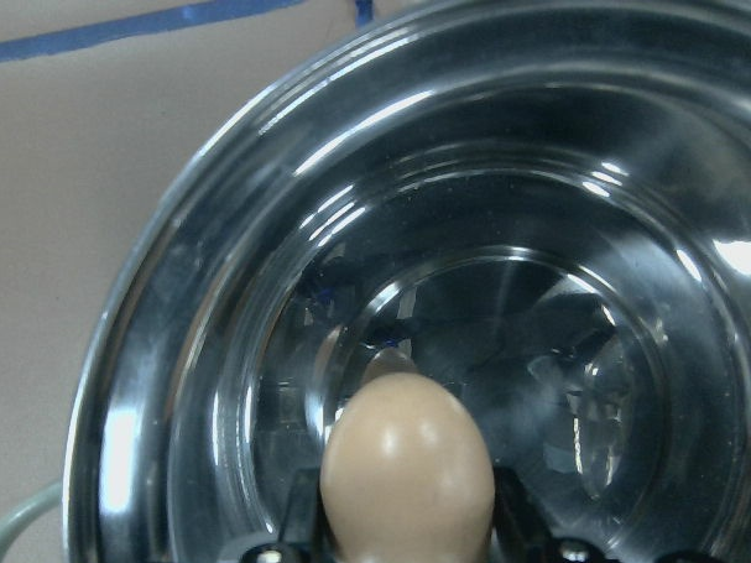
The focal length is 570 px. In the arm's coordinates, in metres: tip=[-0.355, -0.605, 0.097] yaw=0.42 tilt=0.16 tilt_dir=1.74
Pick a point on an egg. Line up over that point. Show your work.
Egg: at (406, 473)
Where the gripper would land: (402, 504)
Offset right in the image ≈ -0.002 m
Offset up in the image ≈ 0.015 m
Image right, in the arm's axes = (cos(yaw), sin(yaw)) = (cos(0.42), sin(0.42)) = (0.913, 0.408)
Image up, in the arm's axes = (-sin(yaw), cos(yaw)) = (-0.408, 0.913)
Move = offset right · image right + offset up · image up = -0.002 · (0.913, 0.408) + 0.015 · (-0.408, 0.913) = (-0.008, 0.013) m
Goal = tip + move = (-0.355, -0.605) + (-0.008, 0.013) = (-0.363, -0.592) m
Length of the move = √((-0.008)² + 0.013²) = 0.015 m
Lined up to begin with (within 0.02 m)? 0.015 < 0.02, so yes
